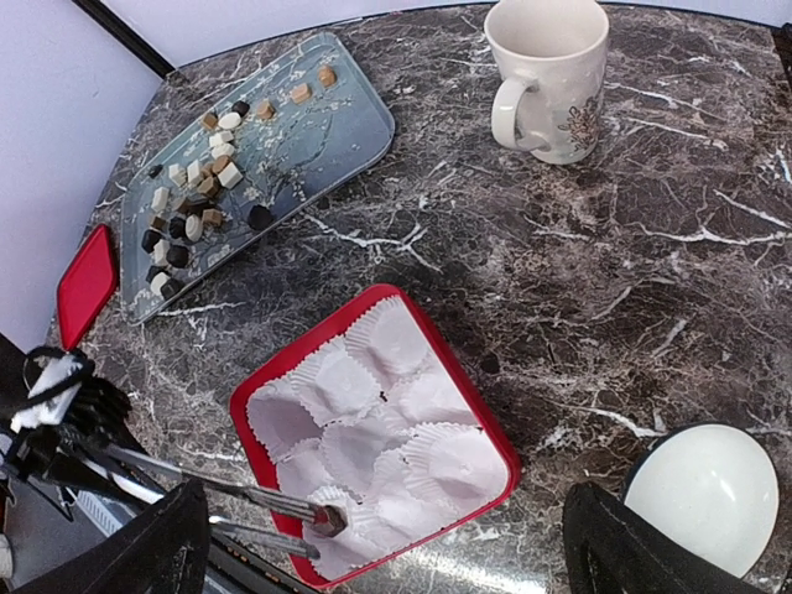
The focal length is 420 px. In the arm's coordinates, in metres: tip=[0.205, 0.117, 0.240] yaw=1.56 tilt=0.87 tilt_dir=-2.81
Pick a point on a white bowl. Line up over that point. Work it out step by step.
White bowl: at (705, 488)
Spot straight below the gripper: (499, 467)
Offset right in the picture ~ 0.136 m
Offset up in the picture ~ -0.027 m
Picture right, in the arm's axes = (cos(yaw), sin(yaw)) = (cos(1.56), sin(1.56)) = (0.011, 1.000)
Picture up, in the arm's axes = (-sin(yaw), cos(yaw)) = (-1.000, 0.011)
Move = offset right * picture right + offset up * picture up = 0.136 * (0.011, 1.000) + (-0.027) * (-1.000, 0.011) = (0.028, 0.136) m
Target = tip + move = (0.205, 0.117) + (0.028, 0.136) = (0.233, 0.253) m
Distance to move = sqrt(0.028**2 + 0.136**2) = 0.139 m
Already lined up (within 0.02 m)? 0.139 >= 0.02, so no
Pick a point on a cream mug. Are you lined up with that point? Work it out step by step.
Cream mug: at (548, 43)
Spot straight below the gripper: (499, 467)
Offset right in the picture ~ 0.091 m
Offset up in the picture ~ 0.317 m
Picture right, in the arm's axes = (cos(yaw), sin(yaw)) = (cos(1.56), sin(1.56)) = (0.011, 1.000)
Picture up, in the arm's axes = (-sin(yaw), cos(yaw)) = (-1.000, 0.011)
Move = offset right * picture right + offset up * picture up = 0.091 * (0.011, 1.000) + 0.317 * (-1.000, 0.011) = (-0.316, 0.094) m
Target = tip + move = (0.205, 0.117) + (-0.316, 0.094) = (-0.111, 0.211) m
Distance to move = sqrt((-0.316)**2 + 0.094**2) = 0.330 m
Lined up (within 0.02 m)? 0.330 >= 0.02, so no
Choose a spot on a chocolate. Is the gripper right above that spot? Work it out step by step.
Chocolate: at (260, 217)
Spot straight below the gripper: (499, 467)
Offset right in the picture ~ -0.239 m
Offset up in the picture ~ 0.259 m
Picture right, in the arm's axes = (cos(yaw), sin(yaw)) = (cos(1.56), sin(1.56)) = (0.011, 1.000)
Picture up, in the arm's axes = (-sin(yaw), cos(yaw)) = (-1.000, 0.011)
Move = offset right * picture right + offset up * picture up = -0.239 * (0.011, 1.000) + 0.259 * (-1.000, 0.011) = (-0.262, -0.236) m
Target = tip + move = (0.205, 0.117) + (-0.262, -0.236) = (-0.057, -0.119) m
Distance to move = sqrt((-0.262)**2 + (-0.236)**2) = 0.353 m
Lined up (within 0.02 m)? 0.353 >= 0.02, so no
